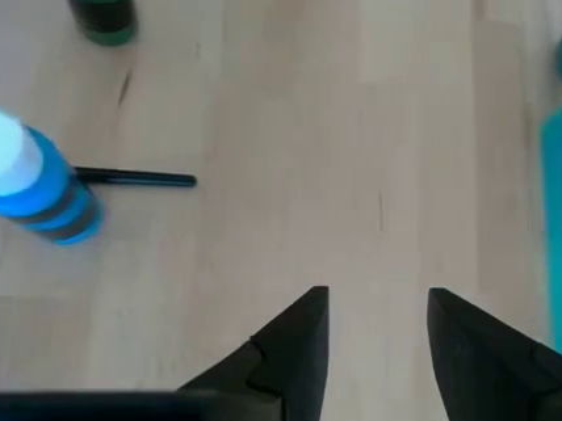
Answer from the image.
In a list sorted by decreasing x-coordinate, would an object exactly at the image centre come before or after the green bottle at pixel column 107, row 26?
Before.

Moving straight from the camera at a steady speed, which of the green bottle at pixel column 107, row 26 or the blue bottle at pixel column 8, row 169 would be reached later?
The green bottle.

